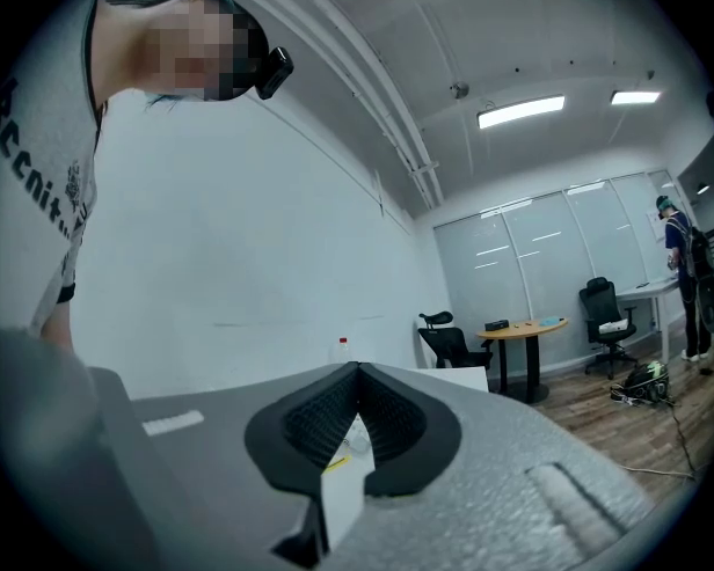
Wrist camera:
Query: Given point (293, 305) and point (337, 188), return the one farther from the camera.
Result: It's point (337, 188).
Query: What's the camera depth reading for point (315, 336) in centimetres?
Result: 69.4 centimetres.
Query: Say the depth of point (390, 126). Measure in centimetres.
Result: Point (390, 126) sits about 122.3 centimetres away.
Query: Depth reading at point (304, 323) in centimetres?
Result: The depth is 66.2 centimetres.
